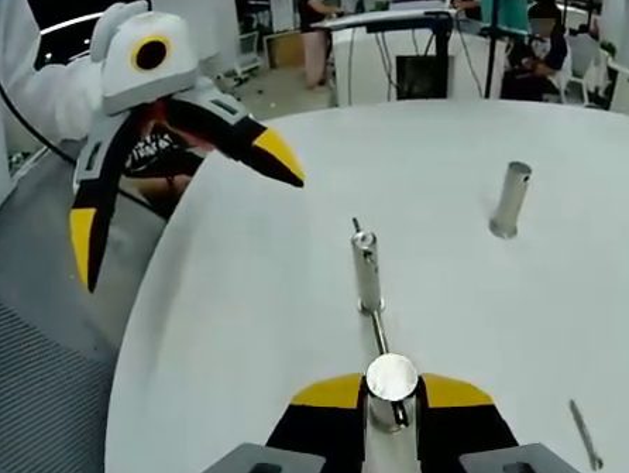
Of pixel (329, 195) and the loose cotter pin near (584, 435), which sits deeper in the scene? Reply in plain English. Pixel (329, 195) is more distant.
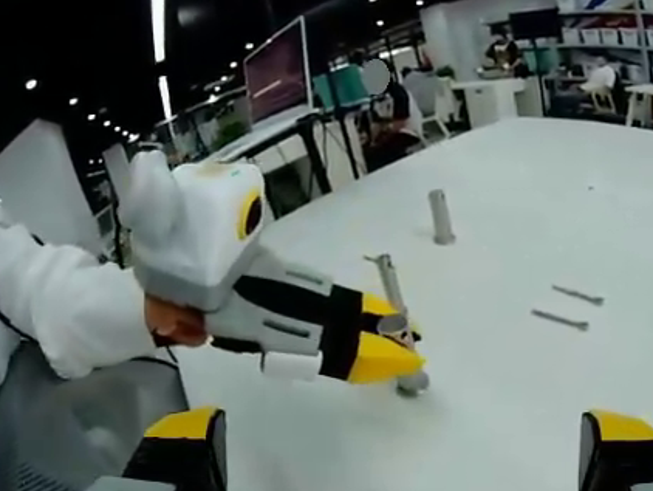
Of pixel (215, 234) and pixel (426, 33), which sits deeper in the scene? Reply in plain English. Pixel (426, 33) is more distant.
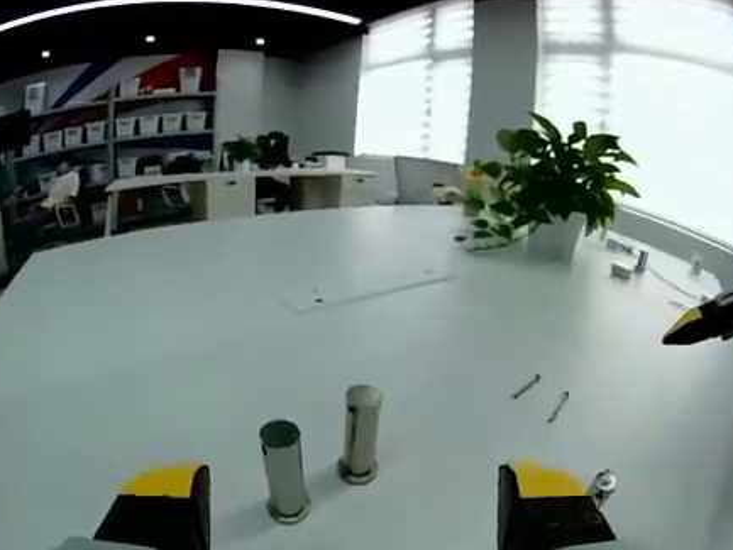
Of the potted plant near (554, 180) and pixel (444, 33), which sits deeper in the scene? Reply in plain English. Pixel (444, 33) is more distant.
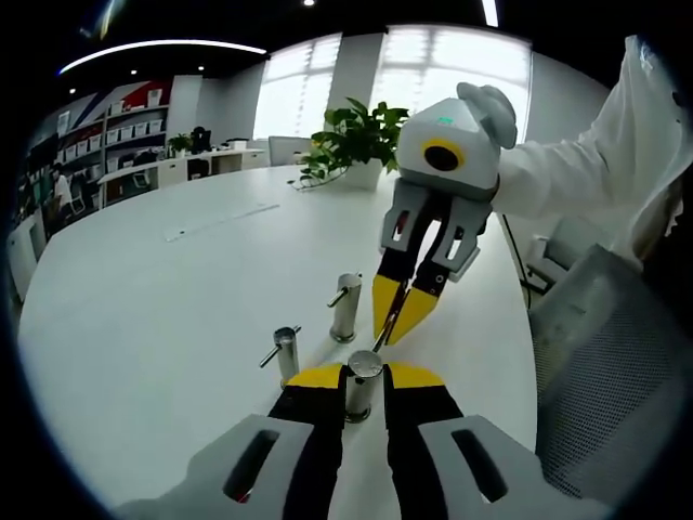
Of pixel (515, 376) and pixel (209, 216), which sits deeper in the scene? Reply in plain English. Pixel (209, 216) is more distant.
